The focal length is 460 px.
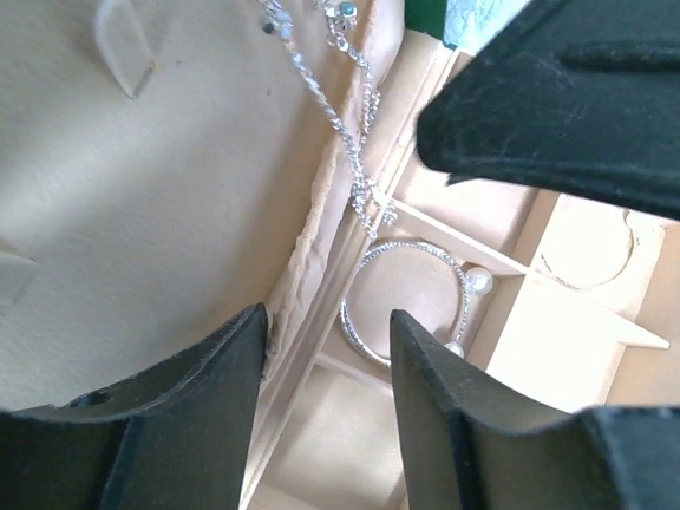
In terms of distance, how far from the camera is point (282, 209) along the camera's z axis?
0.537 feet

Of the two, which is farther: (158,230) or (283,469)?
(283,469)

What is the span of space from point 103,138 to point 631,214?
27.8 centimetres

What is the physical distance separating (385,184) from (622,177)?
0.414 feet

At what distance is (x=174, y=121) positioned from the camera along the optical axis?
9.8cm

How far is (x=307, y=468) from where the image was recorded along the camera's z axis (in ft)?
0.767

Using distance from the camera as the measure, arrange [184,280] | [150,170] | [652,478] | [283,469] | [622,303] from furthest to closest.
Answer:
[622,303] > [283,469] > [184,280] > [150,170] > [652,478]

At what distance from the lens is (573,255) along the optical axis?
257 mm

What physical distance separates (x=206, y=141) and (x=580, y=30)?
8.0 cm

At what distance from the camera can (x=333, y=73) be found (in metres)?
0.162

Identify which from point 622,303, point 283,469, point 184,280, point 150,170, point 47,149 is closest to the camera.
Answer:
point 47,149

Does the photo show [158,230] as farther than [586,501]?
Yes

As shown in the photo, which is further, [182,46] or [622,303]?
[622,303]

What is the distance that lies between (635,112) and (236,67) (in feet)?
0.279

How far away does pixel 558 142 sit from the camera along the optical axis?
0.263 ft

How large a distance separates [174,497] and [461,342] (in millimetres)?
187

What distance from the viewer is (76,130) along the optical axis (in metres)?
0.076

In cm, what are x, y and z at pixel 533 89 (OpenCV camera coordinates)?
(3.4, -2.9, 8.0)

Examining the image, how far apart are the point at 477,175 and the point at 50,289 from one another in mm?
83

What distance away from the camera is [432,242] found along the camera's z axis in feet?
0.796

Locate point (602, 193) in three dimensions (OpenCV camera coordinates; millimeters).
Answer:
(45, -11, 78)

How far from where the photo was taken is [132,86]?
0.084 m

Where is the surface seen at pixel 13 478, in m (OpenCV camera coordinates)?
(-0.031, 0.021, 0.043)
